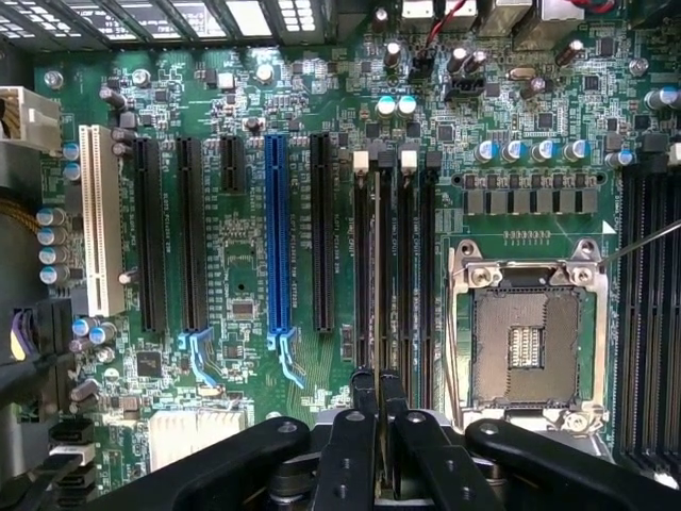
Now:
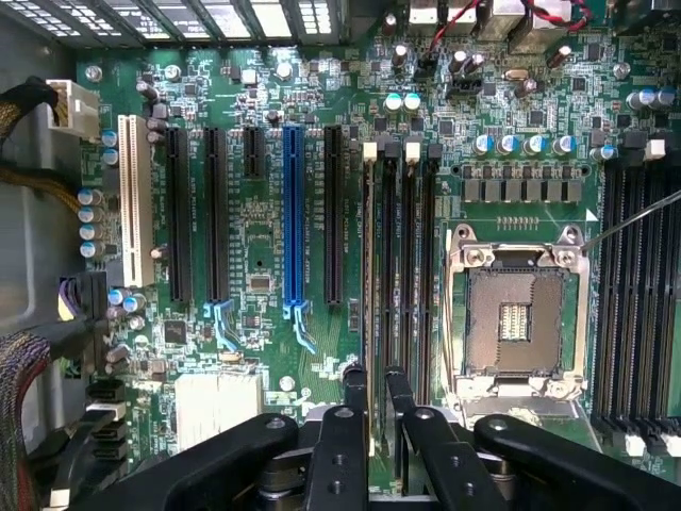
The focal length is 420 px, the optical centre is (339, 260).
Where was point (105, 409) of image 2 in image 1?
[71, 452]
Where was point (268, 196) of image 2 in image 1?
[250, 212]
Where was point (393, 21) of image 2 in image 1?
[384, 17]
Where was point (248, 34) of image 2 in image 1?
[223, 34]
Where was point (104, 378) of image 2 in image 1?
[71, 417]
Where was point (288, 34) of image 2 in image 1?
[268, 33]
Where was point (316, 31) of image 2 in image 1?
[298, 28]
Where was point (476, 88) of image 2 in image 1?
[478, 89]
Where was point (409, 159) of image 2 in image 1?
[405, 168]
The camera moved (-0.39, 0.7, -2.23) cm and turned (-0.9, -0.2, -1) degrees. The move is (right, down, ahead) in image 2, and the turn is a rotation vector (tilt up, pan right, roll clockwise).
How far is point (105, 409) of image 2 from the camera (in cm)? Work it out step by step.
In image 1: (71, 452)
Lens distortion: small
Without the rotation = (71, 452) rotated by (0.9, 0.2, 1) degrees = (72, 439)
Parallax in x = 72 - 105 = -33 px
Pixels from centre = 72 - 339 = -267 px
Depth = (focal length * move right - pixels from centre * move ahead) / parallax = (420 * (-0.39) - (-267) * (-2.23)) / (-33) = (-163.8 - 595.41) / (-33) = -759.21 / (-33) = 23.0 cm
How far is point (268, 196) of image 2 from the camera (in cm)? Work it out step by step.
In image 1: (250, 212)
Lens distortion: small
Without the rotation = (250, 212) rotated by (0.9, 0.2, 1) degrees = (252, 204)
Parallax in x = 252 - 268 = -16 px
Pixels from centre = 252 - 339 = -87 px
Depth = (focal length * move right - pixels from centre * move ahead) / parallax = (420 * (-0.39) - (-87) * (-2.23)) / (-16) = (-163.8 - 194.01) / (-16) = -357.81 / (-16) = 22.4 cm
